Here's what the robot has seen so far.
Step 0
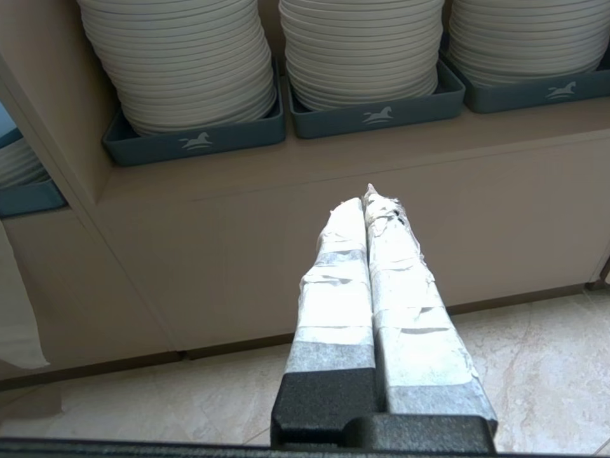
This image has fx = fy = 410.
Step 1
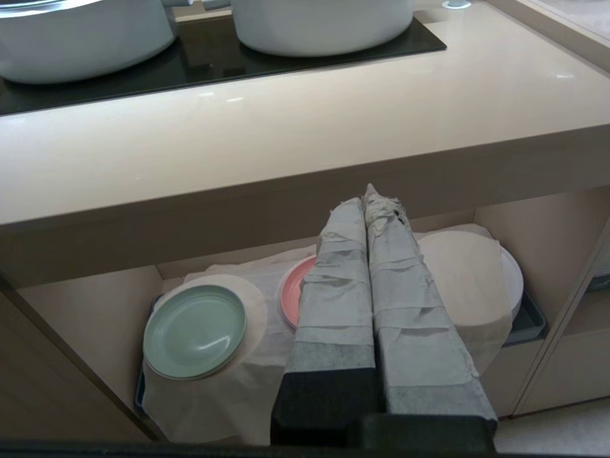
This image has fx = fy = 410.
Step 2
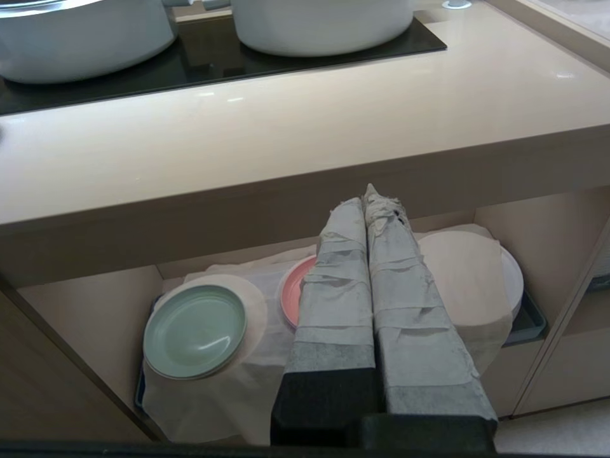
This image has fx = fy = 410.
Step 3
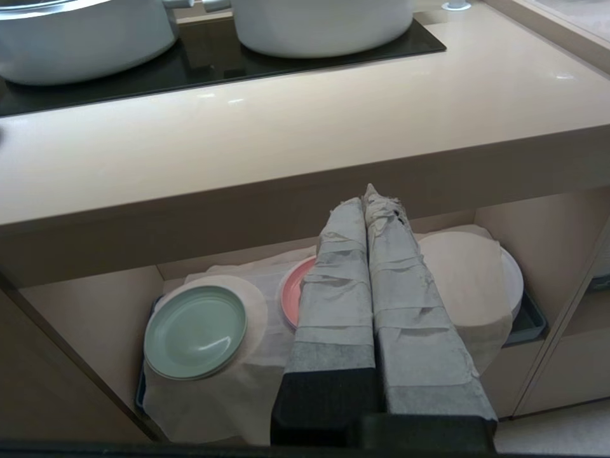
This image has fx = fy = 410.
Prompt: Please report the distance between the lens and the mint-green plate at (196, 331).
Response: 77.4 cm

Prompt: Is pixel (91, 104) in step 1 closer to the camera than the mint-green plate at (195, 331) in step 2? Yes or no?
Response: yes

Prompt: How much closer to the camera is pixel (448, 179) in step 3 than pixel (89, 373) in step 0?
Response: 35.9 cm

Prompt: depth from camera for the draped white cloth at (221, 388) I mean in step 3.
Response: 71.9 cm

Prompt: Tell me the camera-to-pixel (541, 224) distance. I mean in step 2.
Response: 70.7 cm

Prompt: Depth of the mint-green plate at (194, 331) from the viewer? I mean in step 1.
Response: 77.1 cm

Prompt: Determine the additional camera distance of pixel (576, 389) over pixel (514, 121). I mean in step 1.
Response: 49.4 cm

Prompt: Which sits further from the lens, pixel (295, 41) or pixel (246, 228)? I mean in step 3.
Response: pixel (295, 41)

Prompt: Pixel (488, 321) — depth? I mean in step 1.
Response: 71.6 cm

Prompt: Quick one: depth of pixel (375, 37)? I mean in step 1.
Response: 61.8 cm

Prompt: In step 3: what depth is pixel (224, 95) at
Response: 57.9 cm

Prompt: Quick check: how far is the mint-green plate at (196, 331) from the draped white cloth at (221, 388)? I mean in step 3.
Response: 11.8 cm

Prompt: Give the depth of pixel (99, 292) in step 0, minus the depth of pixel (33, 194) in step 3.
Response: 20.3 cm

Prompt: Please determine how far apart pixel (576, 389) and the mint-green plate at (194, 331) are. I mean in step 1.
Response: 89.7 cm

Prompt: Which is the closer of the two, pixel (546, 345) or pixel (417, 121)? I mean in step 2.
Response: pixel (417, 121)

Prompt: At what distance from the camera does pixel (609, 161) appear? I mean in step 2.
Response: 46.0 cm

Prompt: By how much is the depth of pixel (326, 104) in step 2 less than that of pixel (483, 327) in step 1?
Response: 19.7 cm

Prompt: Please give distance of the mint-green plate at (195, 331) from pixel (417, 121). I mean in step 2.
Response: 55.2 cm

